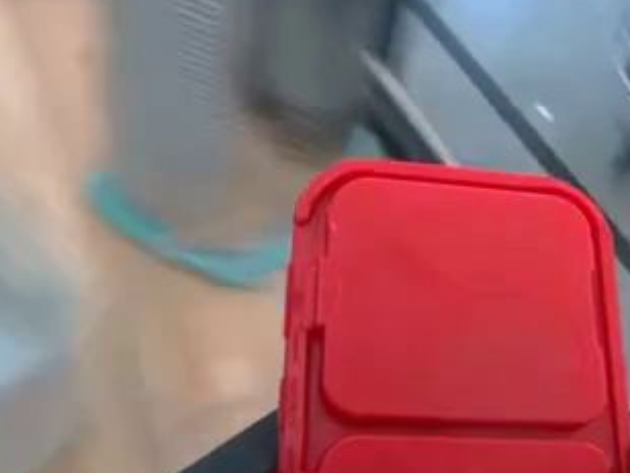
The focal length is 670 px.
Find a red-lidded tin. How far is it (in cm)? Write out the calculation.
Location: (459, 414)
Edges: (279, 409), (628, 409)
Span in pixels = 628 − 279 = 349 px
Real span ≈ 4.6 cm
Distance from the camera = focal length × real span ÷ span in pixels = 670 × 4.6 ÷ 349 = 8.8 cm
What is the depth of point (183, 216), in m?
0.321
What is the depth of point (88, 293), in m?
0.317
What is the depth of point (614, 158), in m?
1.899
